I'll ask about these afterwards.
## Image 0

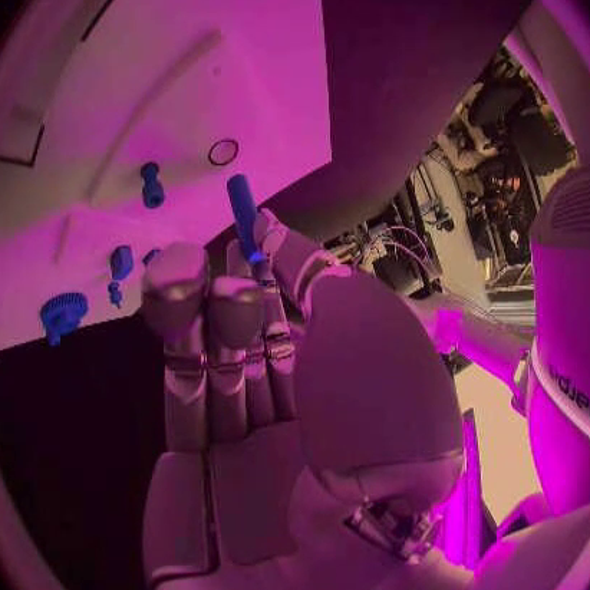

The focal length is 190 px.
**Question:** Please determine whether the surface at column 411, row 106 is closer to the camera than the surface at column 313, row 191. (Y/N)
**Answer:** Y

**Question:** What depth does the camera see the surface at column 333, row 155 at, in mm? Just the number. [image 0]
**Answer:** 194

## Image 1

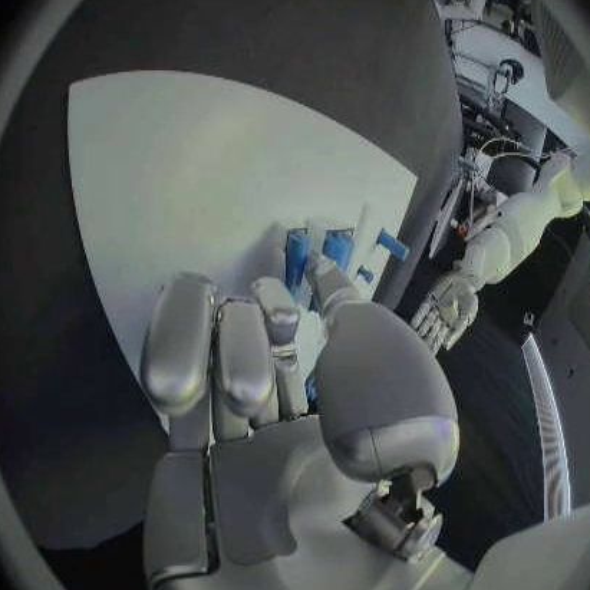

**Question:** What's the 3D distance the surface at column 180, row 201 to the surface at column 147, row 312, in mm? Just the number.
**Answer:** 54

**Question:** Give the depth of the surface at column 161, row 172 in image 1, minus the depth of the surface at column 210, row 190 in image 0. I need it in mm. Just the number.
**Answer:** -75

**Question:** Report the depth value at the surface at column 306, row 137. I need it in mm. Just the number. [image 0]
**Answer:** 148

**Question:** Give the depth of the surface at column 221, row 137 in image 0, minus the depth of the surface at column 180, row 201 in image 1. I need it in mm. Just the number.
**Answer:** 22

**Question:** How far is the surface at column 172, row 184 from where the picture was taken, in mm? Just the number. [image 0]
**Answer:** 115

